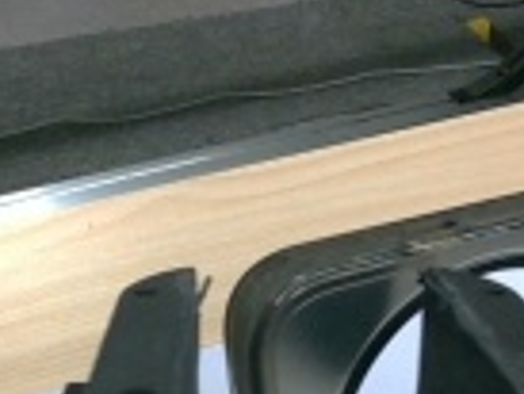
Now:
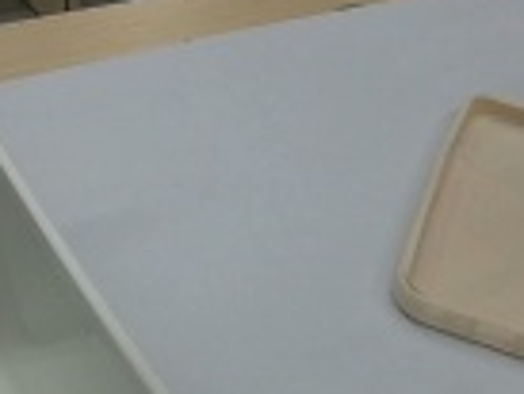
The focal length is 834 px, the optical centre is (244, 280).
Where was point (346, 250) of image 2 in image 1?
out of view
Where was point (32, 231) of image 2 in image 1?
out of view
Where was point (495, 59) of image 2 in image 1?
out of view
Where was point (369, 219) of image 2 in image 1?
out of view
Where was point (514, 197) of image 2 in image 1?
out of view
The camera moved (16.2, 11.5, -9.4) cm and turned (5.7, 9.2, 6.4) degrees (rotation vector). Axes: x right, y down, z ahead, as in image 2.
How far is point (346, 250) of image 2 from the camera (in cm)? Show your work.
In image 1: out of view, so can't triangulate
Estimated depth ≈ 34.0 cm
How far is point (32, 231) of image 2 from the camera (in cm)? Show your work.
In image 1: out of view, so can't triangulate
Estimated depth ≈ 19.6 cm
